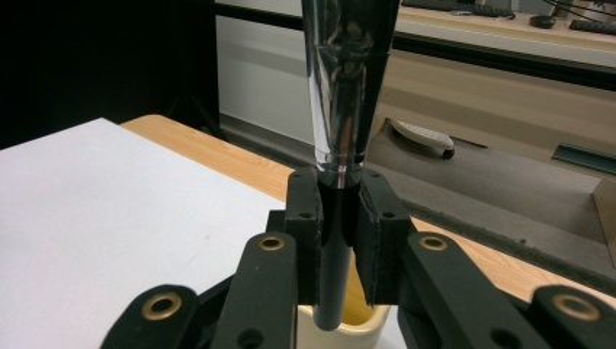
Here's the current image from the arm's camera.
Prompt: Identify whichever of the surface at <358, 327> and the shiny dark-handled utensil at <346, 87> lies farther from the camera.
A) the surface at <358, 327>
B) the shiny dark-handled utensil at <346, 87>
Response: A

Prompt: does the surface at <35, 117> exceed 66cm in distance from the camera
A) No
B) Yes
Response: B

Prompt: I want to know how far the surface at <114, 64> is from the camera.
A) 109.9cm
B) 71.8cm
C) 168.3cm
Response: A

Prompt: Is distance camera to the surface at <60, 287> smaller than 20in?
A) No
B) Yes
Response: B

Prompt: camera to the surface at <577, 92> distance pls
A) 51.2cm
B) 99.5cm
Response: B

